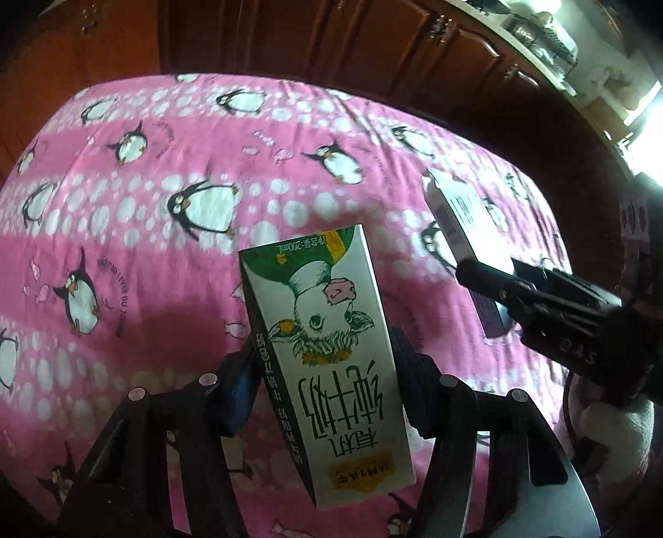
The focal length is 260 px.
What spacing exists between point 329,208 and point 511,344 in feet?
0.66

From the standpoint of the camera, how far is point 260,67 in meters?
0.85

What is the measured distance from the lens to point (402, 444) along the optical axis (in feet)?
0.27

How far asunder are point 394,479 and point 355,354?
63 mm

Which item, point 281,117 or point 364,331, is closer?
point 364,331

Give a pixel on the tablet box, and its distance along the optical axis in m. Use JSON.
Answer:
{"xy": [464, 224], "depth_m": 0.149}

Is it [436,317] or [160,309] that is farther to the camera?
[436,317]

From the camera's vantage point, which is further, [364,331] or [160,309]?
[160,309]

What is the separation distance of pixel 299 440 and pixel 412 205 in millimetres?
196

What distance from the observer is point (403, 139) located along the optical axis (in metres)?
0.25

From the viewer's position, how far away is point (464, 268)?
146 mm

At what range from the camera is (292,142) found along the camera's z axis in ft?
0.66

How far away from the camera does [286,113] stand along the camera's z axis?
0.706ft

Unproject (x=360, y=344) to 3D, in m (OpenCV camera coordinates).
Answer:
(0.011, 0.026, 0.087)

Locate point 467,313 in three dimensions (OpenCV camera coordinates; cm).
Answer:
(11.2, 3.4, 18.4)

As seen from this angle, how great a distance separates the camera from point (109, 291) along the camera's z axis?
0.12 m

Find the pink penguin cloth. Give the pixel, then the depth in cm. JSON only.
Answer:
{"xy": [166, 290], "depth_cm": 13.2}

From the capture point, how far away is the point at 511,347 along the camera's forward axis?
0.599 ft

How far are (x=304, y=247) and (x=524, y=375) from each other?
0.24 m
